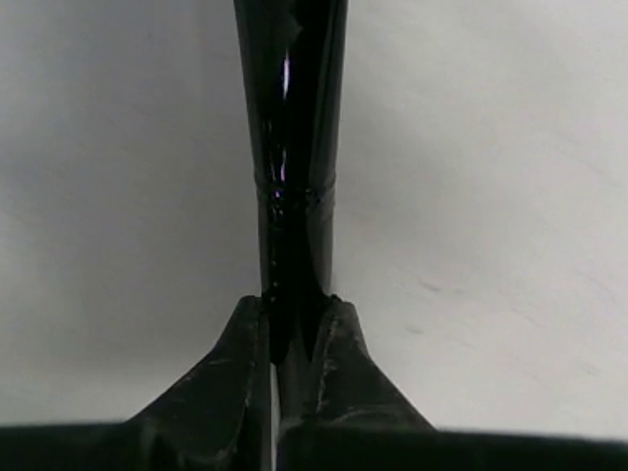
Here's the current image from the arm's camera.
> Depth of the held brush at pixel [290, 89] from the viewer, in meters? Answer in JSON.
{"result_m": 0.115}
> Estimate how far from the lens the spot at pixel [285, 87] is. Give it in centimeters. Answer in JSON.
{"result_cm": 11.5}
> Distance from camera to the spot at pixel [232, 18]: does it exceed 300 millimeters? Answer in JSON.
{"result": false}
